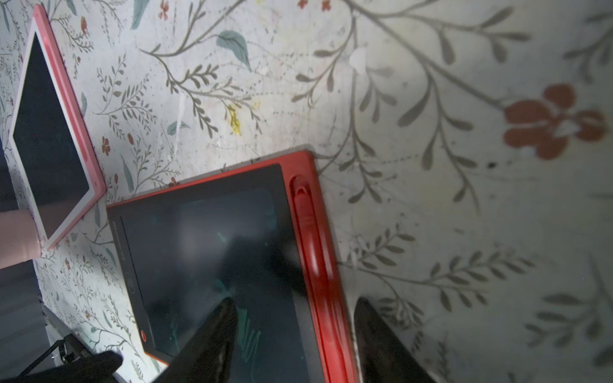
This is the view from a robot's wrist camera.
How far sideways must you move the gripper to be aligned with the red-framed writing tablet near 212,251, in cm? 5.3 cm to the left.
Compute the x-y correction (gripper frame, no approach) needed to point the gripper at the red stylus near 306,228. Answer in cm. 0.4 cm to the right, then 3.0 cm up.
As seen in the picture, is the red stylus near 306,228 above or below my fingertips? Above.
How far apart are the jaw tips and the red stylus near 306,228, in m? 0.034 m.
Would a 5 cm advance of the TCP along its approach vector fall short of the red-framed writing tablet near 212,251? No.
